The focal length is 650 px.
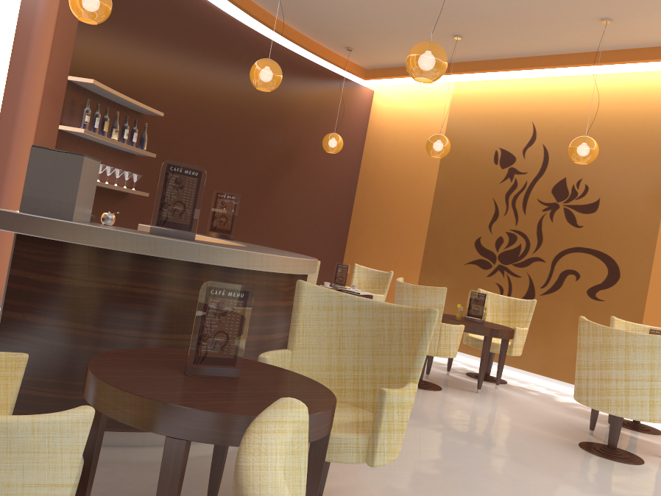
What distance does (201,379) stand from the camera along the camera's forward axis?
225 centimetres

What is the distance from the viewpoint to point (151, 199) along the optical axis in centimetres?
734

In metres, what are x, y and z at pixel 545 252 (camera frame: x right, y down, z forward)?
(2.70, 0.06, 8.24)

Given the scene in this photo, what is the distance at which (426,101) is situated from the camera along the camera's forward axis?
32.1 ft

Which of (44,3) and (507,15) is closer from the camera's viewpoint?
(44,3)

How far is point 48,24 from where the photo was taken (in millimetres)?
6534

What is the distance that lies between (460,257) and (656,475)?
4.59 m

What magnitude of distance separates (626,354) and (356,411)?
106 inches

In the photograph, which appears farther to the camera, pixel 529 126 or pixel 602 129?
pixel 529 126

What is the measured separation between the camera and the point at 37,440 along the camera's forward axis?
62.3 inches

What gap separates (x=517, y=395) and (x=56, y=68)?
5.58m

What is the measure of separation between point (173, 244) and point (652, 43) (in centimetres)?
615

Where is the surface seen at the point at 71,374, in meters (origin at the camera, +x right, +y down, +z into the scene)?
(-1.28, 0.63, 3.21)

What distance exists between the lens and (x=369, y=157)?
10443mm

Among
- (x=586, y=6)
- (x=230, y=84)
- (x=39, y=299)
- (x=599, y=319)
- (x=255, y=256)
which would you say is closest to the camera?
(x=39, y=299)

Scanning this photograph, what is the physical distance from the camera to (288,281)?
160 inches

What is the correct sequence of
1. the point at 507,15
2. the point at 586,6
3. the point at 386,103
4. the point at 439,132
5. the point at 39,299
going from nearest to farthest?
the point at 39,299 → the point at 586,6 → the point at 507,15 → the point at 439,132 → the point at 386,103

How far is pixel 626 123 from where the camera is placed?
25.4 feet

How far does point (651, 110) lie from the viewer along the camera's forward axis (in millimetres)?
7561

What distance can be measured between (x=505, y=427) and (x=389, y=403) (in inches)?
121

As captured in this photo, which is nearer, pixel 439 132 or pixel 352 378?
pixel 352 378

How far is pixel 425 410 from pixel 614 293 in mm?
3381

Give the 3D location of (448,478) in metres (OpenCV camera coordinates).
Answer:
(0.69, 1.34, 3.82)
